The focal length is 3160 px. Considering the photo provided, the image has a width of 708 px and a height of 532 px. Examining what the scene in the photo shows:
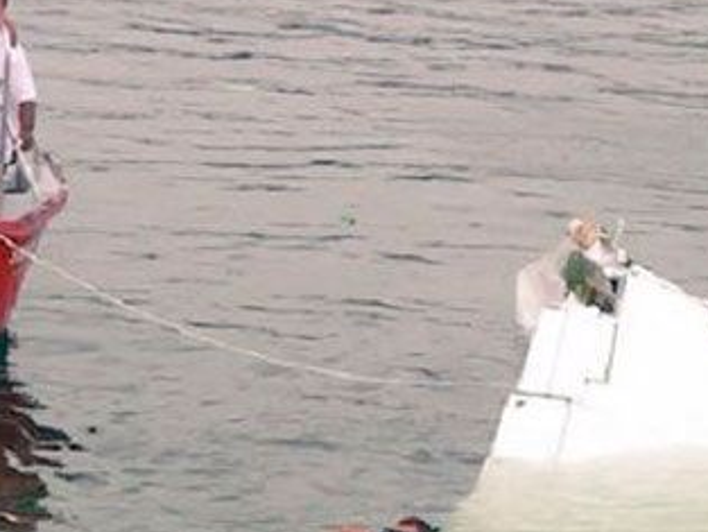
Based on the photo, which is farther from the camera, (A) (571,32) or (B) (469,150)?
(A) (571,32)

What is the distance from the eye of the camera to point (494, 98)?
29.3 m

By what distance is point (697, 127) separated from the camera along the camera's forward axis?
28.5 m

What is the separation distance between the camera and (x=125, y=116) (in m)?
27.7

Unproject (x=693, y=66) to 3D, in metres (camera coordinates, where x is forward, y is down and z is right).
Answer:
(31.32, -1.96, 3.34)

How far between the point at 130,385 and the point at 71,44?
11462 millimetres

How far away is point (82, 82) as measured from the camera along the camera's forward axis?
29.0 m

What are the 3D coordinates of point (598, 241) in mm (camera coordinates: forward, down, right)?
(19458, -152, 1497)

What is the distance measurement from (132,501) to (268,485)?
32.8 inches

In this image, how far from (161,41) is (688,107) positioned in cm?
539

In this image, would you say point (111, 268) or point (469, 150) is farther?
point (469, 150)

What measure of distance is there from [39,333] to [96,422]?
200 centimetres

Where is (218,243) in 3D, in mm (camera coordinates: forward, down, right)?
(23547, -169, -1012)

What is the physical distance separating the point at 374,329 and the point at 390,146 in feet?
20.1

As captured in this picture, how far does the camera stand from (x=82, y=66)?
97.4 ft

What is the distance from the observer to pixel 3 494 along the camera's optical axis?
17557 millimetres

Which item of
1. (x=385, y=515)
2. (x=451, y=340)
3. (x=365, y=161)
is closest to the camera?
(x=385, y=515)

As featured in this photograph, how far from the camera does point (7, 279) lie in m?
18.9

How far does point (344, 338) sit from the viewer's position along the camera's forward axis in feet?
69.1

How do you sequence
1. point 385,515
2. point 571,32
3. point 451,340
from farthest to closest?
point 571,32 > point 451,340 > point 385,515

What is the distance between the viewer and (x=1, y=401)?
19.3 metres

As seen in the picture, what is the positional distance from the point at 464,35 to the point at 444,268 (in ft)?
32.3

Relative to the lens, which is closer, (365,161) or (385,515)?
(385,515)
